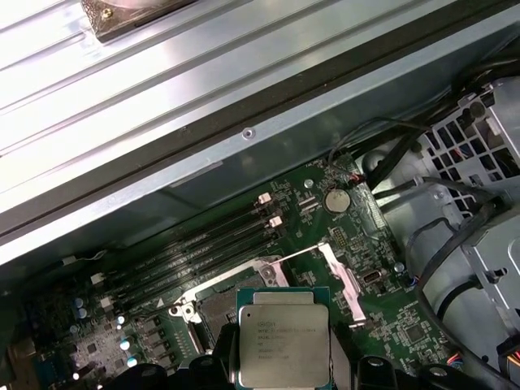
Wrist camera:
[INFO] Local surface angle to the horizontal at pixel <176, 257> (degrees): 2
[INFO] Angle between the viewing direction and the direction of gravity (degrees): 9
